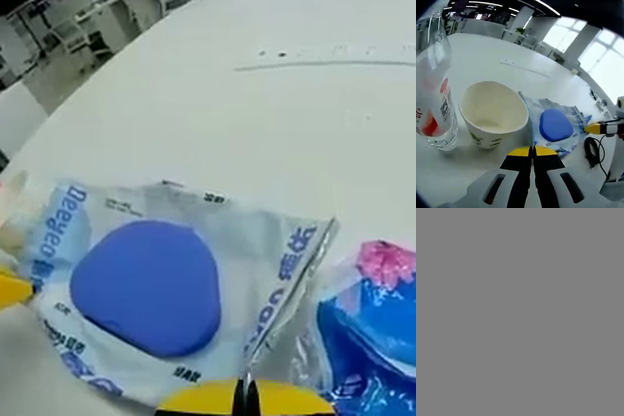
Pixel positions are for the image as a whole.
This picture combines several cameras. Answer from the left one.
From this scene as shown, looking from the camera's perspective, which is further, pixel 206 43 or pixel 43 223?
pixel 206 43

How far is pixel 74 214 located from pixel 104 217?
27 millimetres

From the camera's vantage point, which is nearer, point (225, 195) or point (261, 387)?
point (261, 387)

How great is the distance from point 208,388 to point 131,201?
15.1 centimetres

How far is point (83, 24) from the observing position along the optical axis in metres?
3.780

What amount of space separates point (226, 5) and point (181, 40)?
0.671ft

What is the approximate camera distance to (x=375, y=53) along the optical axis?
30.6 cm

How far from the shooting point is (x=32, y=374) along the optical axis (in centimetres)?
21.3

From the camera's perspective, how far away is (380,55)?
0.301 metres

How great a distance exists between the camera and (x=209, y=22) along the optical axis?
617 millimetres

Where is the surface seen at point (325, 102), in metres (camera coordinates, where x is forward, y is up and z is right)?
(0.277, 0.097, 0.104)

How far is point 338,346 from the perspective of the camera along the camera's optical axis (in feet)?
0.404

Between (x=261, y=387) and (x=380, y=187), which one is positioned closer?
(x=261, y=387)

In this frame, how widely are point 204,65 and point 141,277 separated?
0.362 m

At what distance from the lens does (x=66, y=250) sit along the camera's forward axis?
0.735 ft

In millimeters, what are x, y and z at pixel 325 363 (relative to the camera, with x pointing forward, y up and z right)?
(124, -66, 49)

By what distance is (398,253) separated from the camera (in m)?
0.152
